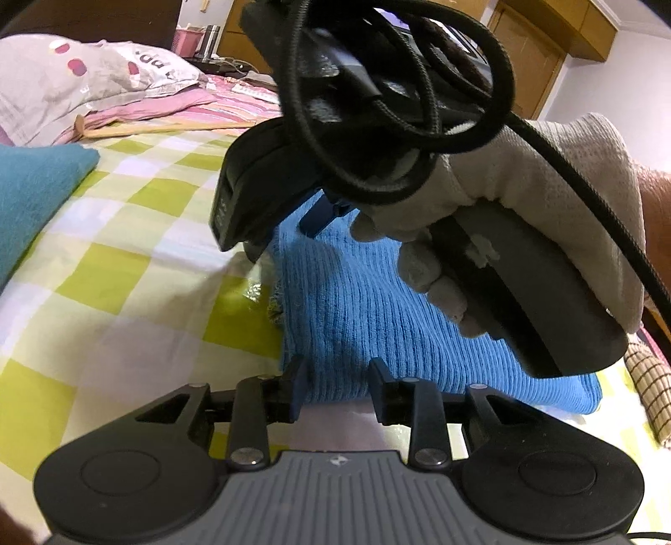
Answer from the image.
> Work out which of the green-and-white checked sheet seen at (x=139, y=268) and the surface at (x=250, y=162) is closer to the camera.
The surface at (x=250, y=162).
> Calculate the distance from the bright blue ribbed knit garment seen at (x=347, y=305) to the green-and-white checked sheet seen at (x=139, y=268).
14.1cm.
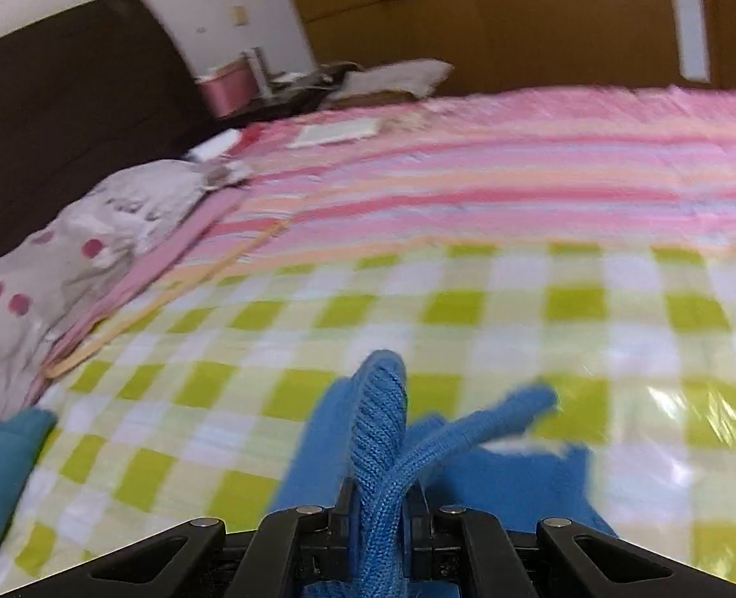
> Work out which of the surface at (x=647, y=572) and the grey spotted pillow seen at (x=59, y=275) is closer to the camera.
The surface at (x=647, y=572).
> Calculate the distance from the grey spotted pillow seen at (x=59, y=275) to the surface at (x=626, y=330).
73.5cm.
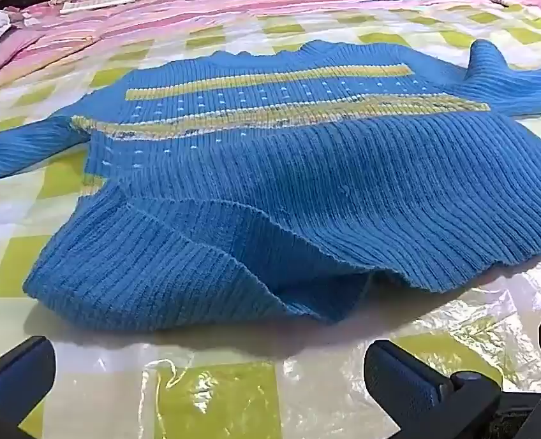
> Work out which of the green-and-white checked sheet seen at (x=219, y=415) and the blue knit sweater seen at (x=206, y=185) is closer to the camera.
The green-and-white checked sheet.
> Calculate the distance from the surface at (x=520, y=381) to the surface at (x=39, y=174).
37.0cm.
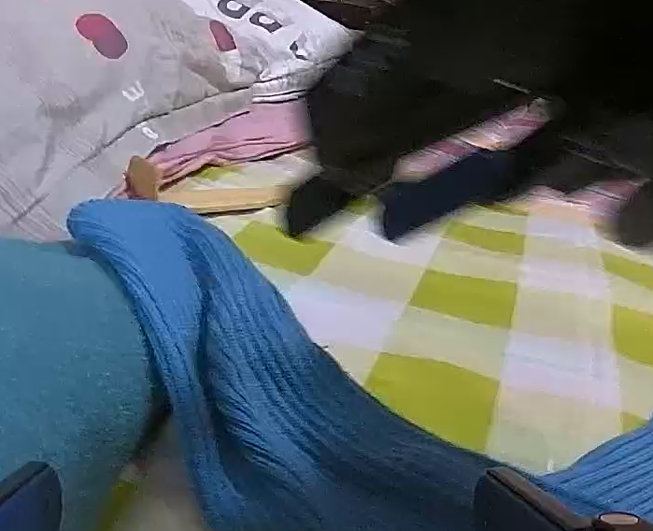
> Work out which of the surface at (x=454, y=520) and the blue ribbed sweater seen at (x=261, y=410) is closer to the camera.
The surface at (x=454, y=520).
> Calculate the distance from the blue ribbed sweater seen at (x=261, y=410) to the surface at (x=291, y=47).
51.0cm.
